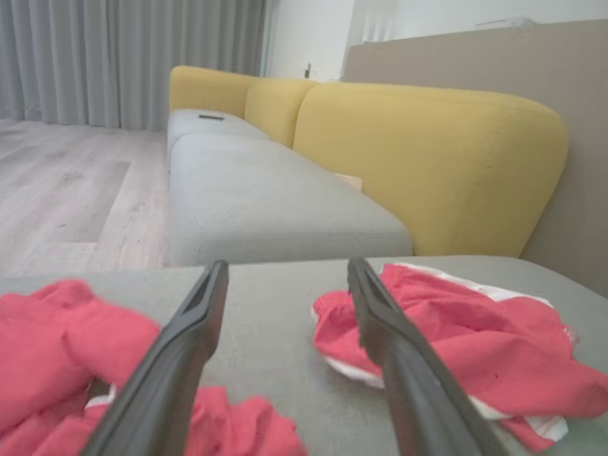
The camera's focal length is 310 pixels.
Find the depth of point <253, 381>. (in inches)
9.4 in
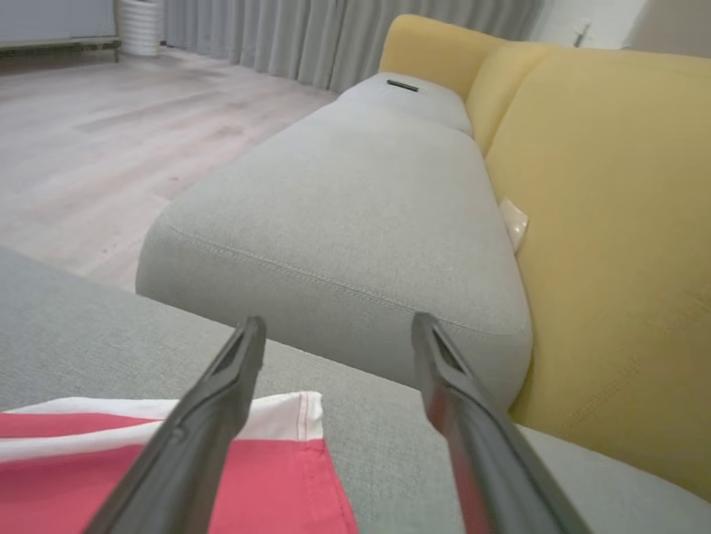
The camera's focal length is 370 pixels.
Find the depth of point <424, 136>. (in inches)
42.1 in
